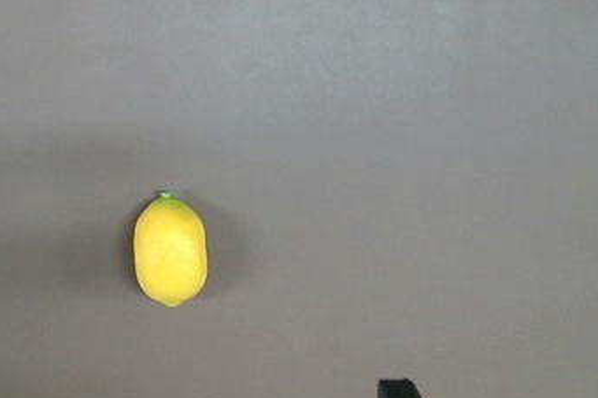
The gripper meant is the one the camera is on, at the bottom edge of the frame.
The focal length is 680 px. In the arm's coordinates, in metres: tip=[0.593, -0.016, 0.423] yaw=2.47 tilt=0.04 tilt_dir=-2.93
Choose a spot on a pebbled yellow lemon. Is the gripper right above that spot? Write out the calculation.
Pebbled yellow lemon: at (172, 267)
Spot straight below the gripper: (195, 172)
Offset right in the image: about -0.018 m
Offset up in the image: about -0.068 m
Image right, in the arm's axes = (cos(yaw), sin(yaw)) = (cos(2.47), sin(2.47)) = (-0.783, 0.622)
Image up, in the arm's axes = (-sin(yaw), cos(yaw)) = (-0.622, -0.783)
Move = offset right * image right + offset up * image up = -0.018 * (-0.783, 0.622) + (-0.068) * (-0.622, -0.783) = (0.056, 0.042) m
Target = tip + move = (0.593, -0.016) + (0.056, 0.042) = (0.649, 0.026) m
Distance to move = sqrt(0.056^2 + 0.042^2) = 0.070 m
Lined up (within 0.02 m)? 0.070 >= 0.02, so no
